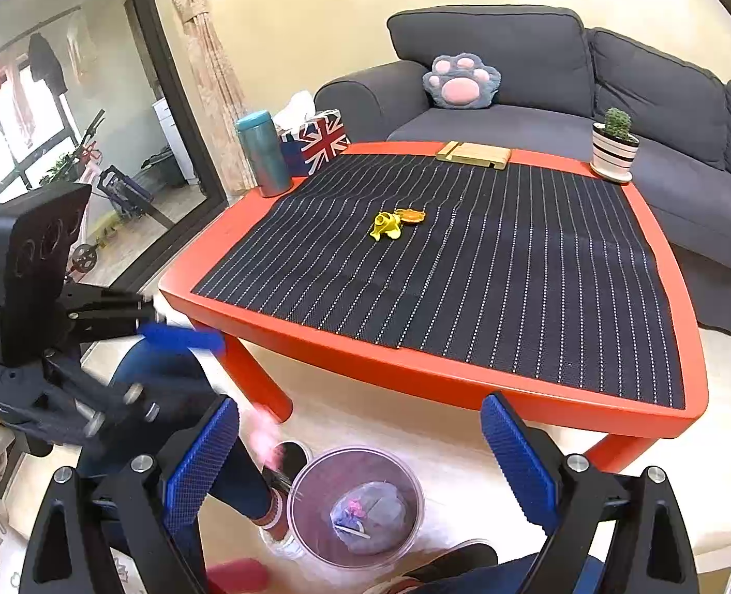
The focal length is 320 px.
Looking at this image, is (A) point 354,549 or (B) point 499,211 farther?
(A) point 354,549

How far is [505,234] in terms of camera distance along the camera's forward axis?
14.01 inches

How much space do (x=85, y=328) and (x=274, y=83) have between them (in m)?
1.555

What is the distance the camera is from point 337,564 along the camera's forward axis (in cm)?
33.8

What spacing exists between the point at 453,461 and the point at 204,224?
1673mm

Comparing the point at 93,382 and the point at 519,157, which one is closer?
the point at 93,382

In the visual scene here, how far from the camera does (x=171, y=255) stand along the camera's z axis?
1.463 meters

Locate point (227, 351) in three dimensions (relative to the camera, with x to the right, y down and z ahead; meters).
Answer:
(-0.262, 0.101, 0.561)

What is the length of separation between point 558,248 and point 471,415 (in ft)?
1.567

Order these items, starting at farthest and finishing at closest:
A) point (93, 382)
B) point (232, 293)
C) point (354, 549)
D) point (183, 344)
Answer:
1. point (354, 549)
2. point (232, 293)
3. point (183, 344)
4. point (93, 382)

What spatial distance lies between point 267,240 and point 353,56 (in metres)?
1.210

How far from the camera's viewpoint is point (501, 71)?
2.871 ft

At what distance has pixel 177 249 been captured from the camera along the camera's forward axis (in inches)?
58.60

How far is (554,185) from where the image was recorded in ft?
1.407

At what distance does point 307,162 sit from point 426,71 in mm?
869

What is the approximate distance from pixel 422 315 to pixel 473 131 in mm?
694

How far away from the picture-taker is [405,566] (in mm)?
460

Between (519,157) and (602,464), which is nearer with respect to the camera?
(602,464)

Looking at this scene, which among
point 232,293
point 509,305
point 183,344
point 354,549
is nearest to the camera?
point 183,344

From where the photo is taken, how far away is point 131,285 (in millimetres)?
1305

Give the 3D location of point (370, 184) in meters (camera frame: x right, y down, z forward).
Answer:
(0.009, -0.185, 0.507)

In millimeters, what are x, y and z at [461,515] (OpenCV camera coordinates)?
(198, 439, 516)

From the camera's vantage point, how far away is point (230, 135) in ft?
4.457
